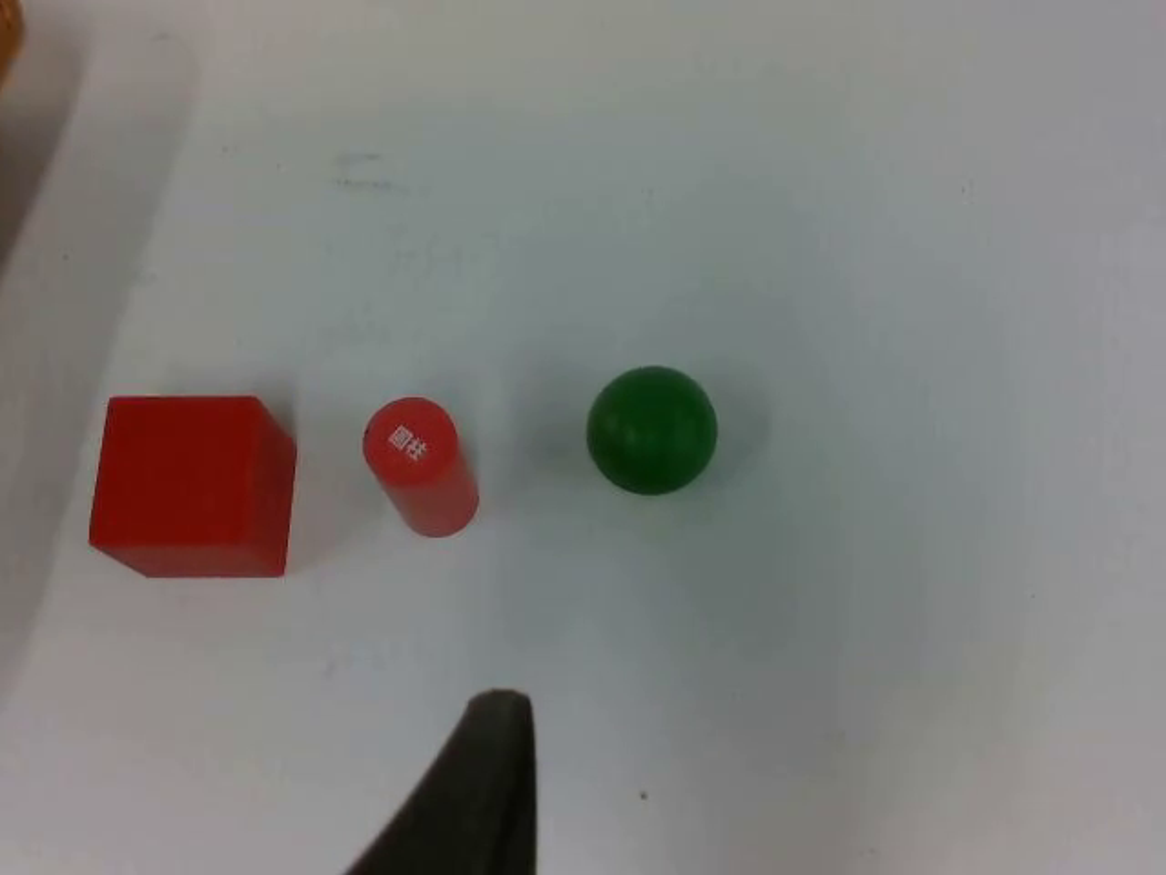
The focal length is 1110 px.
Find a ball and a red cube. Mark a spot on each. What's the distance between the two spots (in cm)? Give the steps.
Ball: at (651, 429), depth ≈ 36.4 cm
Red cube: at (194, 485), depth ≈ 35.0 cm
Difference in the image plane ≈ 14.5 cm
Depth difference = 36.4 - 35.0 = 1.4 cm
Distance = √(difference in the image plane² + depth difference²) = √(14.5² + 1.4²) = 14.6 cm
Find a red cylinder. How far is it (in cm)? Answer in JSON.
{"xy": [421, 467], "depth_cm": 33.7}
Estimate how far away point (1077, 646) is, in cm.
37.5
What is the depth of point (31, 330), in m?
0.423
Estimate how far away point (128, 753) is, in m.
0.372
